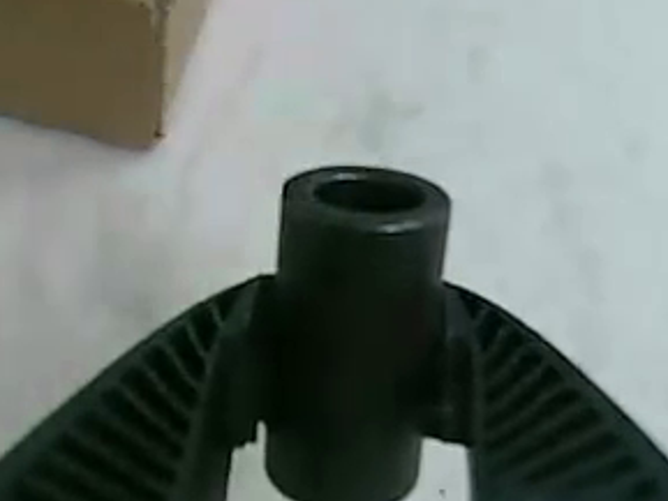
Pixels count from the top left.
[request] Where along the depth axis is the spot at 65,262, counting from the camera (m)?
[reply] 0.180 m or so.
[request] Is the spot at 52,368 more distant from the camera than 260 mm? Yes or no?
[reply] No
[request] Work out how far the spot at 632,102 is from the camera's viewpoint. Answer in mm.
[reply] Estimated at 216 mm.
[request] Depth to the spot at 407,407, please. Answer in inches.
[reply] Estimated at 4.7 in.
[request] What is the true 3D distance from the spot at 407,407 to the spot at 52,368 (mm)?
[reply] Best guess: 73 mm.
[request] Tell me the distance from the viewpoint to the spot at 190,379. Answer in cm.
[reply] Somewhere near 11.0 cm.
